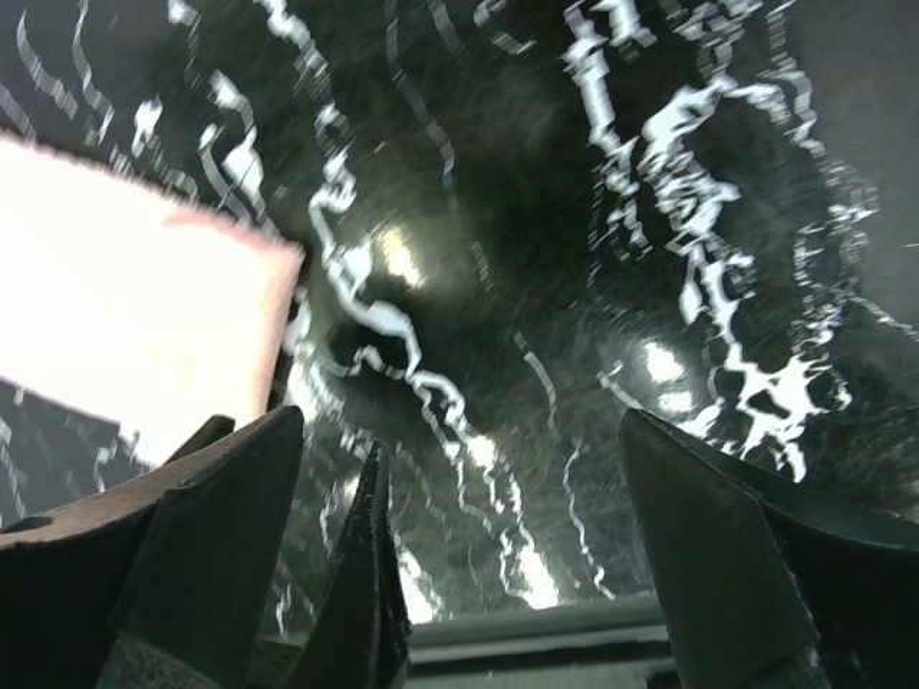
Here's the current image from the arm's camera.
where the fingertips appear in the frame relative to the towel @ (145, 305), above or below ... below
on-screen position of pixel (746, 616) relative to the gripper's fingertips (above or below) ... below
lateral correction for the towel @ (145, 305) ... left: 14.4 cm
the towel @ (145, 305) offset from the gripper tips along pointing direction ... 10.0 cm
